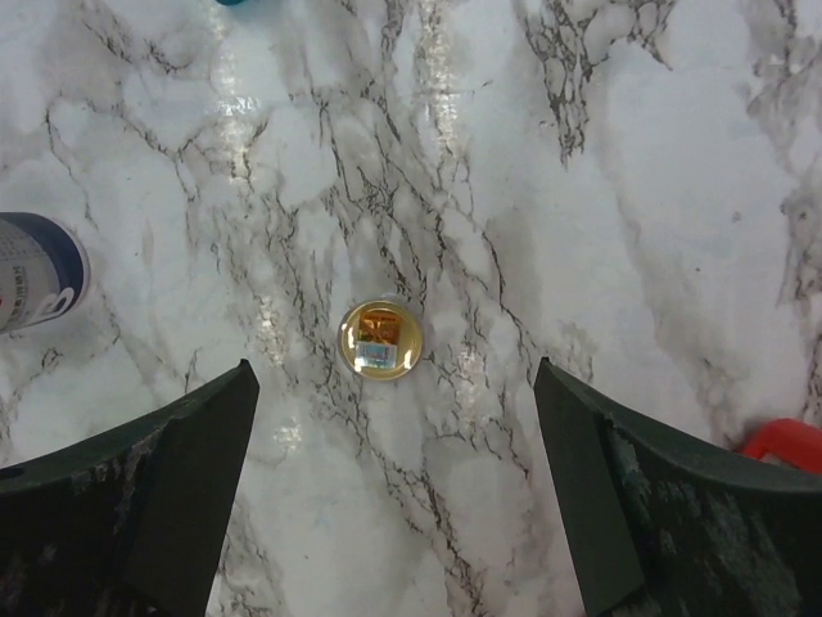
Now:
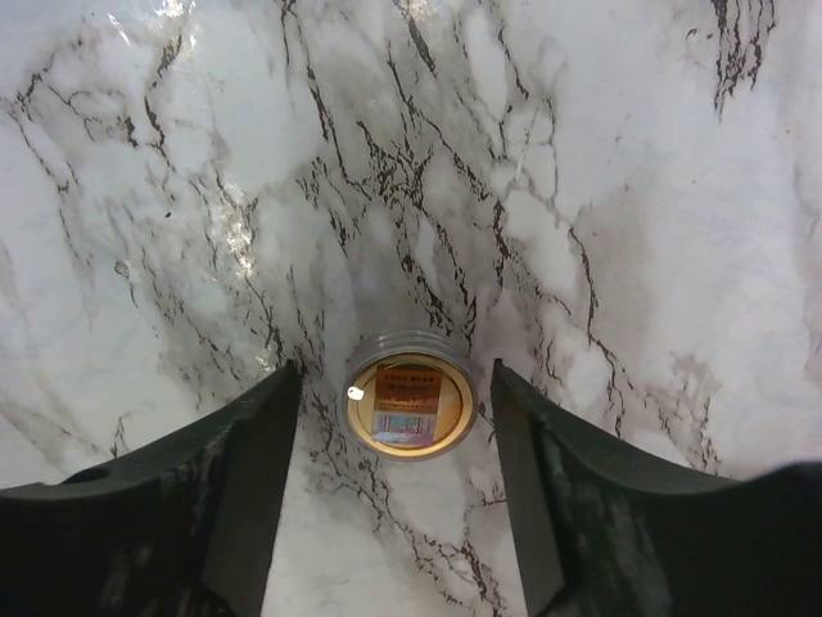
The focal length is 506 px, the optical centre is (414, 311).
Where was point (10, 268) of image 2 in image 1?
[151, 245]
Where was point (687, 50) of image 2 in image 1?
[541, 132]
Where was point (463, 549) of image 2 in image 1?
[422, 478]
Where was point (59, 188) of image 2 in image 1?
[189, 199]
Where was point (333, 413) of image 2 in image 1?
[333, 354]
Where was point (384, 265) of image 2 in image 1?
[369, 252]
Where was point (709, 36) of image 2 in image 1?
[552, 125]
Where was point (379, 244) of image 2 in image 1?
[367, 239]
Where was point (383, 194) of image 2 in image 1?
[370, 208]
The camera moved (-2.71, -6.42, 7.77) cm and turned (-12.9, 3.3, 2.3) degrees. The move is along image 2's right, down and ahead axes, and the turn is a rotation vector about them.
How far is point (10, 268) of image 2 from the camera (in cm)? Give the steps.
Match in image 1: (151, 245)
Lens distortion: small
Corrected for the turn = (151, 245) rotated by (12.9, -3.3, -2.3) degrees = (91, 132)
Shift in y = 132 − 268 = -136 px
Pixels from centre = 132 − 311 = -179 px
Depth = (focal length × move down − pixels from centre × move ahead) / shift = (506 × (-6.42) − (-179) × 7.77) / (-136) = (-3248.52 − (-1390.83)) / (-136) = -1857.69 / (-136) = 13.7 cm
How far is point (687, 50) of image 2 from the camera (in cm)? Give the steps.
Match in image 1: (541, 132)
Lens distortion: small
Corrected for the turn = (541, 132) rotated by (12.9, -3.3, -2.3) degrees = (513, -11)
Shift in x = 513 − 687 = -174 px
Pixels from centre = 513 − 414 = 99 px
Depth = (focal length × move right − pixels from centre × move ahead) / shift = (506 × (-2.71) − 99 × 7.77) / (-174) = (-1371.26 − 769.23) / (-174) = -2140.49 / (-174) = 12.3 cm
